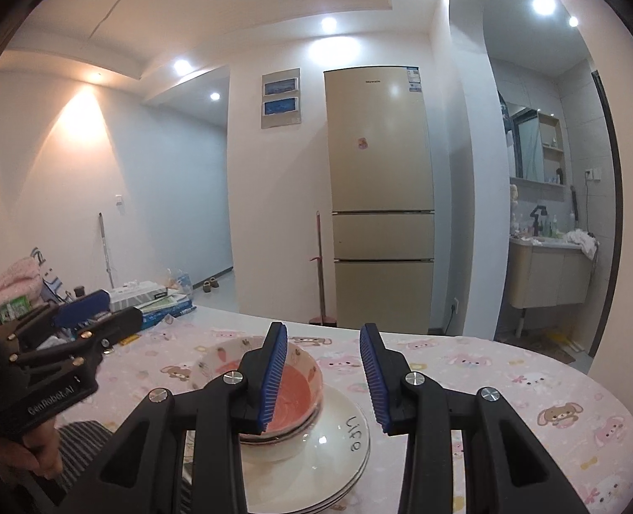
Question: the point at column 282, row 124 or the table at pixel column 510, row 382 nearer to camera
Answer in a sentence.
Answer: Between the point at column 282, row 124 and the table at pixel column 510, row 382, the one that comes first in depth is the table at pixel column 510, row 382.

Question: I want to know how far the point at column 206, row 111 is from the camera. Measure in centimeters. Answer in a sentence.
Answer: From where the picture was taken, the point at column 206, row 111 is about 275 centimeters away.

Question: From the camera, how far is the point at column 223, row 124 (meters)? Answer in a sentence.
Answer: The point at column 223, row 124 lies at roughly 3.35 meters from the camera.

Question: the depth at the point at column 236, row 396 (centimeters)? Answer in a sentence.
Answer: The camera sees the point at column 236, row 396 at a depth of 7 centimeters.

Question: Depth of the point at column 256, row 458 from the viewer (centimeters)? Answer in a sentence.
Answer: Along the camera's viewing axis, the point at column 256, row 458 is 17 centimeters out.

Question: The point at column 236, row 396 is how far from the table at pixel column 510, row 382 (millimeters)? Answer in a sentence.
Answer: The straight-line distance between the table at pixel column 510, row 382 and the point at column 236, row 396 is 426 millimeters.

